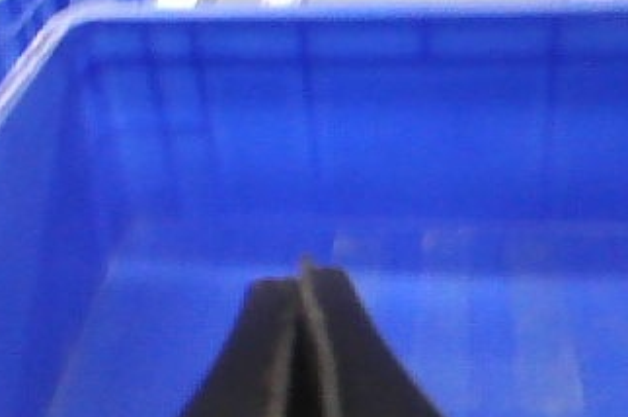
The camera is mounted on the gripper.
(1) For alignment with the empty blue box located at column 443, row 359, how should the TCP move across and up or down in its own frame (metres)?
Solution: 0.08 m to the right, 0.26 m down.
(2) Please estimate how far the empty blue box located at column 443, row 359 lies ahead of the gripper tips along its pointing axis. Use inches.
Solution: 14 in.
